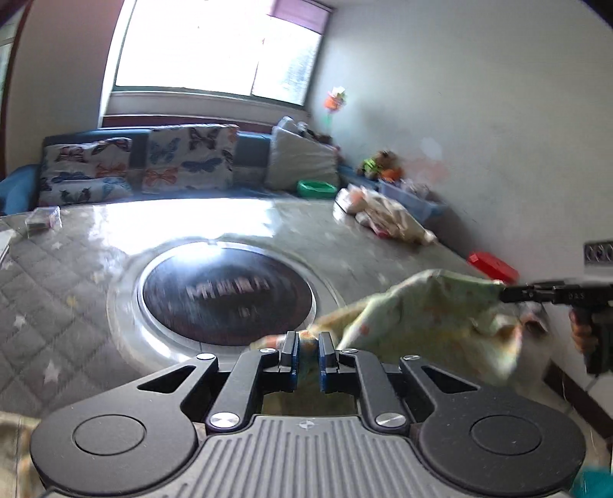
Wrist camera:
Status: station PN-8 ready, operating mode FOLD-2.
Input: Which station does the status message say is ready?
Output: PN-8
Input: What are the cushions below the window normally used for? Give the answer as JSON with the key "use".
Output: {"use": "resting or leaning on comfortably while sitting"}
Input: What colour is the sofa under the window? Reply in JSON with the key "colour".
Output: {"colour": "blue"}
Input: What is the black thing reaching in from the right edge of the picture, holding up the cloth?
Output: Another robot gripper
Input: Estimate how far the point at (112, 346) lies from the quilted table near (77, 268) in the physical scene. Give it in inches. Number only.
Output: 6.6
